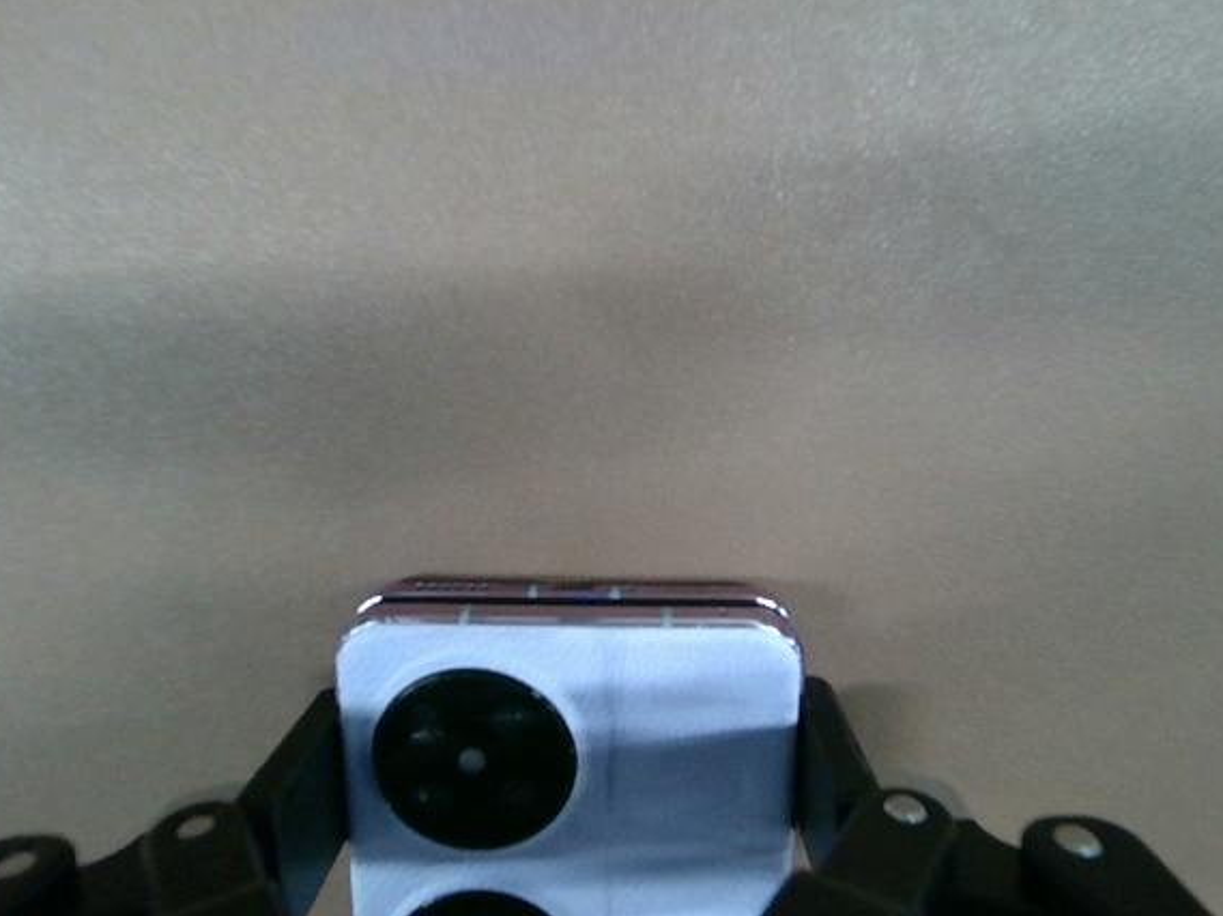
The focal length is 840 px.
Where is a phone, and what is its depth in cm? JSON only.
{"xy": [570, 747], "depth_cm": 12.4}
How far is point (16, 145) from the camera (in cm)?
12.7
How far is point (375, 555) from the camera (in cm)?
13.9
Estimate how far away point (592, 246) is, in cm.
12.9
